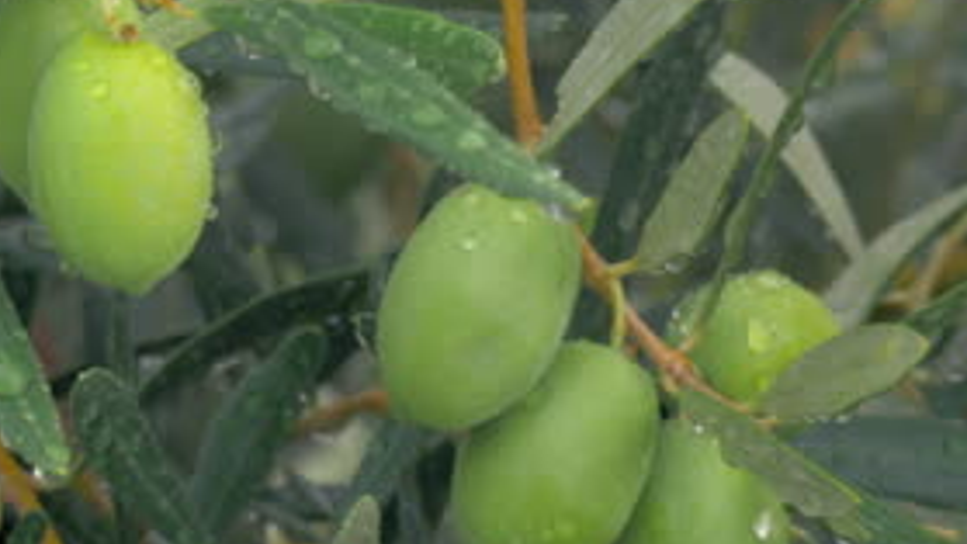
Query: What depth would a depth sensor at the camera report for the green olive at (119, 161)? Report lengths in meters. Number only.
Result: 0.366
Query: Quick check: width of the green olive at (119, 161)? Report lengths in meters. Number only.
Result: 0.016
Query: If you measured the green olive at (119, 161) with a tape, what would you get along its longest side? Report lengths in meters. Number only.
Result: 0.023
